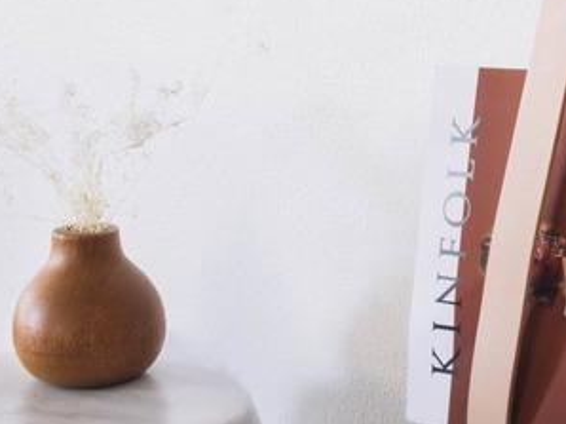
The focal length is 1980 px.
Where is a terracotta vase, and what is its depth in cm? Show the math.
Location: (88, 312)
Edges: (82, 386), (95, 227)
Apparent span = sqrt((95 - 82)**2 + (386 - 227)**2) = 160 px
Real span ~ 10.5 cm
Distance = focal length * real span / apparent span = 1980 * 10.5 / 160 = 129.9 cm
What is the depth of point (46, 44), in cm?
150.2
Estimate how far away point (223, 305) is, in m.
1.41
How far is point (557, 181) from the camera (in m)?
1.19
